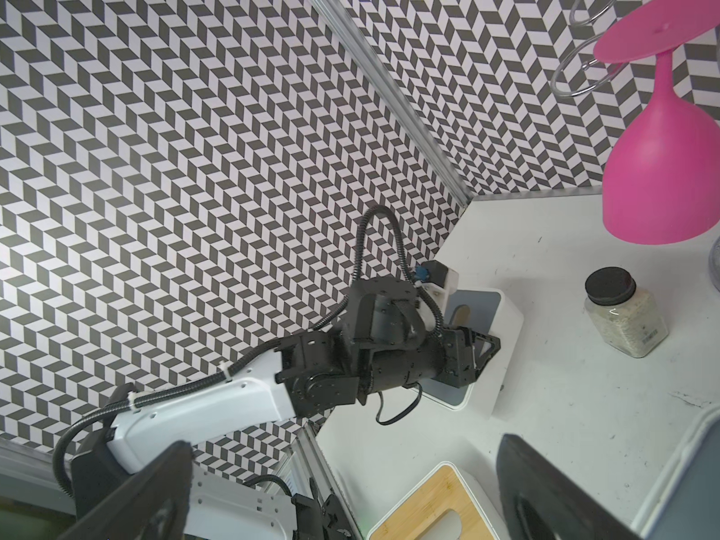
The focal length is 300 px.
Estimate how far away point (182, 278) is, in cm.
62.6
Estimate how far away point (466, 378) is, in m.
0.36
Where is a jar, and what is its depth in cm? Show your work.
Position in the image: (628, 321)
Opposite edges: (596, 271), (650, 350)
Apparent span = √((650 - 596)² + (350 - 271)²) = 96 px
Actual span ≈ 10.8 cm
Depth = focal length · actual span / apparent span = 300 · 10.8 / 96 = 33.8 cm
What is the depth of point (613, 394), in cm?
36.4
